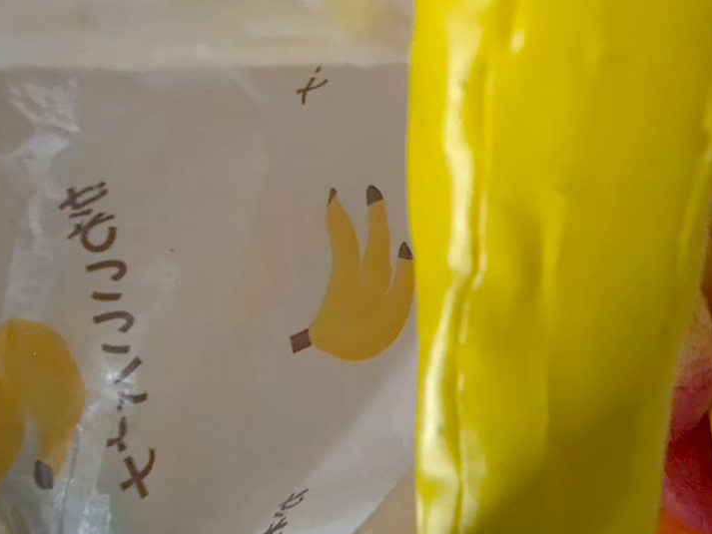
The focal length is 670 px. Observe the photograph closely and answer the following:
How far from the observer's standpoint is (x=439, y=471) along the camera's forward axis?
0.074 m

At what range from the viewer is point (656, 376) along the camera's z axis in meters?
0.065

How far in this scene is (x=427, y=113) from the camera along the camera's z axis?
0.213ft

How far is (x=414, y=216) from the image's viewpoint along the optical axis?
0.071m

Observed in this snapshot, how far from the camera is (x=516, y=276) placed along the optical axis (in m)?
0.063
